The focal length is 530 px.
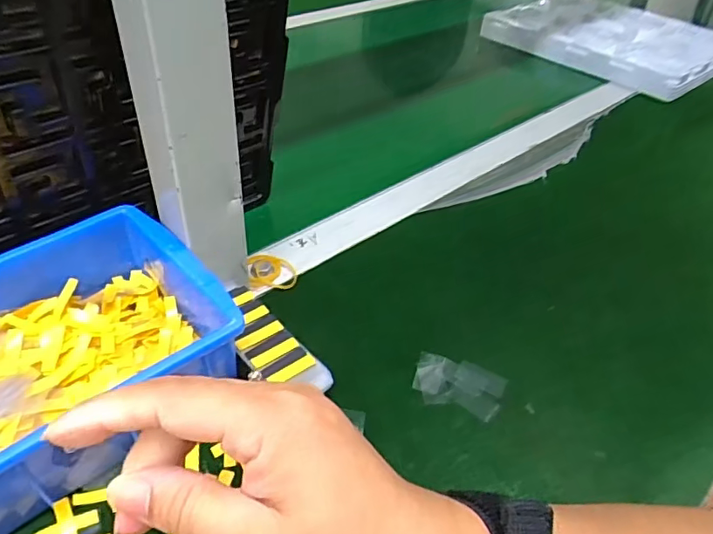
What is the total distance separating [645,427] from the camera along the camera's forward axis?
0.33 metres

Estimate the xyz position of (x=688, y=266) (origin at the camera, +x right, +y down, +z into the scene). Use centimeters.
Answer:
(24.5, 0.0, 38.8)

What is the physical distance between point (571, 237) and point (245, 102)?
0.912 feet

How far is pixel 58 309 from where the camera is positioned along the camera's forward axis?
1.072ft

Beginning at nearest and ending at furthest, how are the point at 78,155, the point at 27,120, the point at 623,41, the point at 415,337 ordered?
the point at 27,120, the point at 78,155, the point at 415,337, the point at 623,41

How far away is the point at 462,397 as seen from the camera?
333mm

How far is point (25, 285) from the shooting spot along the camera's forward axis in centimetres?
32.8

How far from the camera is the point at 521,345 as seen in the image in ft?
1.22

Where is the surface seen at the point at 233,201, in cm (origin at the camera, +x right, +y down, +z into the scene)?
(-7.5, -4.0, 32.7)

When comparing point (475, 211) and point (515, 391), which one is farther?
point (475, 211)

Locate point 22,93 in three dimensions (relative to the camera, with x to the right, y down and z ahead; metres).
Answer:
(-0.171, -0.088, 0.276)

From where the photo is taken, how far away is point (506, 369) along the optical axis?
35.6 centimetres

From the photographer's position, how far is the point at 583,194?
0.49m

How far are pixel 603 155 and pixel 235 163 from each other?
429 mm

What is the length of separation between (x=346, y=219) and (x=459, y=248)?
0.10 m

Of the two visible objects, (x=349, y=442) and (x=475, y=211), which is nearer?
(x=349, y=442)

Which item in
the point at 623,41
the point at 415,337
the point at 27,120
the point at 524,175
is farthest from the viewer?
the point at 623,41

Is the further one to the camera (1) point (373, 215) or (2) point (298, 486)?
(1) point (373, 215)

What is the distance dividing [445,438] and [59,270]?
26.3 centimetres

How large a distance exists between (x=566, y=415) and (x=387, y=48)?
65.9 cm

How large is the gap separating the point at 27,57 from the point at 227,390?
0.21 meters

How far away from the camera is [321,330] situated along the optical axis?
1.197ft

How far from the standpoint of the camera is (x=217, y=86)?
278 millimetres
